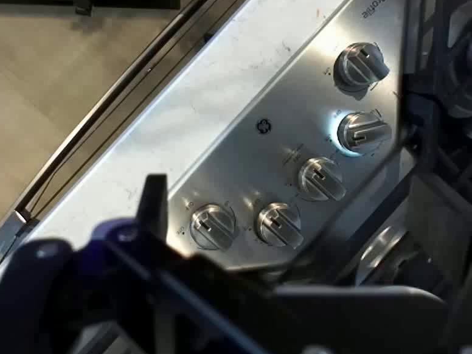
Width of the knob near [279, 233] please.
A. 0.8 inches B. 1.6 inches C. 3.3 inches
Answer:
B. 1.6 inches
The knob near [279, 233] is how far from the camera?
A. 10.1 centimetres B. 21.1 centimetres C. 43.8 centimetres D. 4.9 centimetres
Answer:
C. 43.8 centimetres
